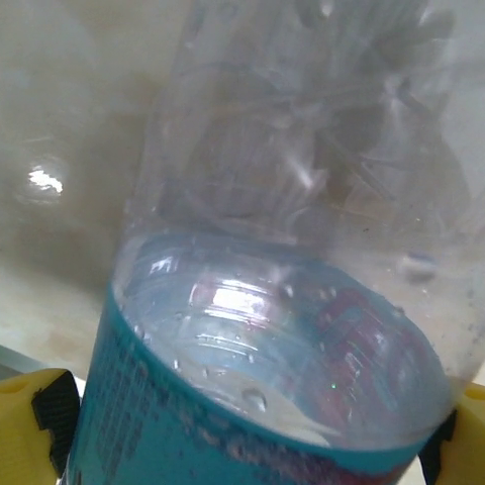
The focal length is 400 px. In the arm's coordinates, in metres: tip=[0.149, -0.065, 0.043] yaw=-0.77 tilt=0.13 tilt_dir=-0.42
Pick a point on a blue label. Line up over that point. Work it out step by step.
Blue label: at (197, 429)
Spot straight below the gripper: (230, 309)
Error right in the image ≈ -0.010 m
Error up in the image ≈ 0.021 m, ignoring height (the point only appears below the landing spot because of the viewpoint)
Image right, in the arm's axes = (cos(yaw), sin(yaw)) = (cos(-0.77), sin(-0.77)) = (0.718, -0.696)
Image up, in the arm's axes = (-sin(yaw), cos(yaw)) = (0.696, 0.718)
Move = error right * image right + error up * image up = -0.010 * (0.718, -0.696) + 0.021 * (0.696, 0.718) = (0.007, 0.022) m
New position = tip + move = (0.149, -0.065) + (0.007, 0.022) = (0.156, -0.043) m
Distance to move = sqrt(0.007^2 + 0.022^2) = 0.023 m
Already lined up (within 0.02 m)? 0.023 >= 0.02, so no
